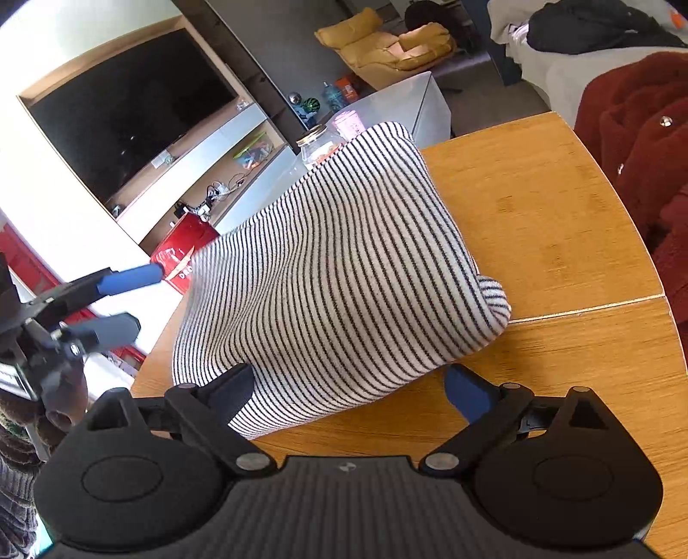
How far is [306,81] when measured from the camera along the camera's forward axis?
3251mm

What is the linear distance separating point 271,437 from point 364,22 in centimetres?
299.0

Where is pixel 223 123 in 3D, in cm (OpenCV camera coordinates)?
(-105.0, -142.6, 230.4)

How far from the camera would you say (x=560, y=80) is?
1.971 feet

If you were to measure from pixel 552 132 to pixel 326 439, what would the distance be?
0.334 m

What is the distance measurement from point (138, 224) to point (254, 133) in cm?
143.2

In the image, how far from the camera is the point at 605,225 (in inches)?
6.09

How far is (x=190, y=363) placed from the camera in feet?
0.523

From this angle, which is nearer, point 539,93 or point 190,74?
point 539,93

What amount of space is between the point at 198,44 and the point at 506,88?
256.6 cm

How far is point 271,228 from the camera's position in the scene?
0.195 m

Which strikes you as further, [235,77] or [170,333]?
[235,77]

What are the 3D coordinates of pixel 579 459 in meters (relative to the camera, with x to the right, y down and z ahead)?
(0.046, 0.033, 0.045)

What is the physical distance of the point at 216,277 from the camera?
19.9 centimetres

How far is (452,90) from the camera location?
7.001 ft

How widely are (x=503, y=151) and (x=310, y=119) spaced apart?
334.6 centimetres

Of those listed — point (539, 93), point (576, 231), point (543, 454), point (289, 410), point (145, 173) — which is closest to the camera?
point (543, 454)

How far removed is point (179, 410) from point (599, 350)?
0.172 m

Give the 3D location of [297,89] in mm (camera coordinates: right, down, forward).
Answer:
(-569, -2298, 3095)

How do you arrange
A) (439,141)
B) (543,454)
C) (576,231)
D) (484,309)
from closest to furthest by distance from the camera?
(543,454)
(484,309)
(576,231)
(439,141)

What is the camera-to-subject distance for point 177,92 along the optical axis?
6.256 ft

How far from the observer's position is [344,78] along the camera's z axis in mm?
3911

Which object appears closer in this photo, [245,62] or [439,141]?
[439,141]
